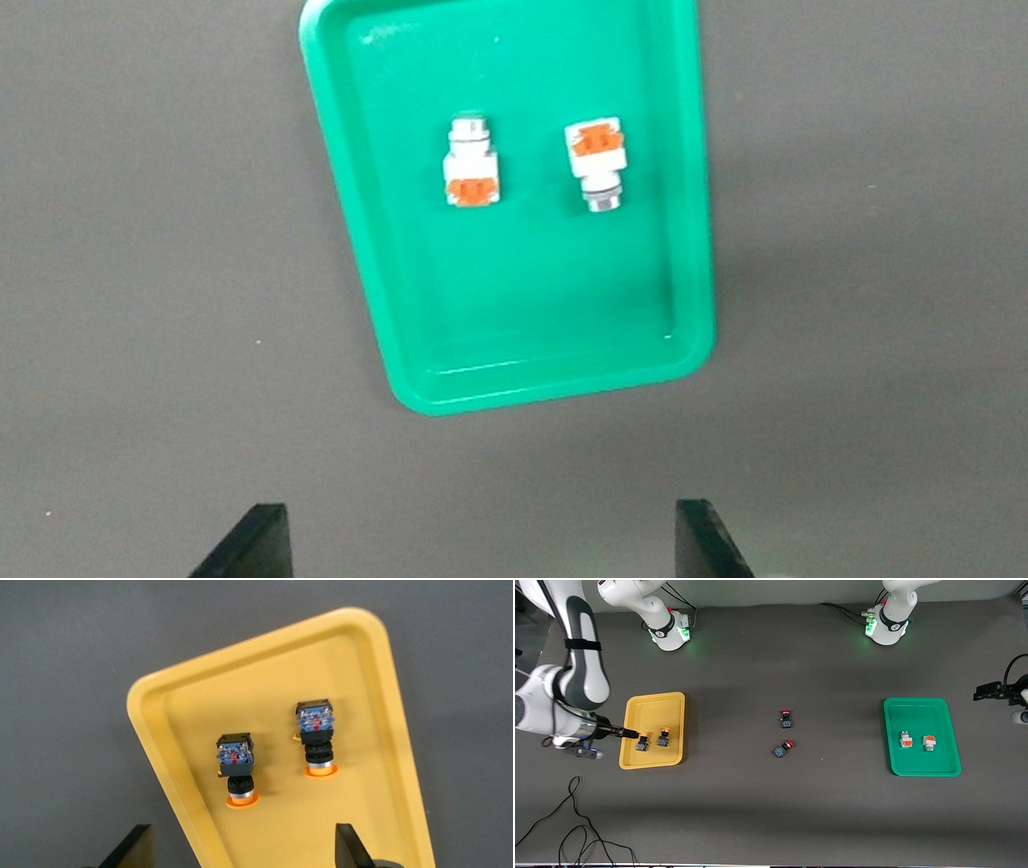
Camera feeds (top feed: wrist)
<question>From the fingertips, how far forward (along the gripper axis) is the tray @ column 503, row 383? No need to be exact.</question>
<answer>Close to 38 cm.</answer>
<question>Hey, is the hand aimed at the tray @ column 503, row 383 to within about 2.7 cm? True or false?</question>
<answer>False</answer>
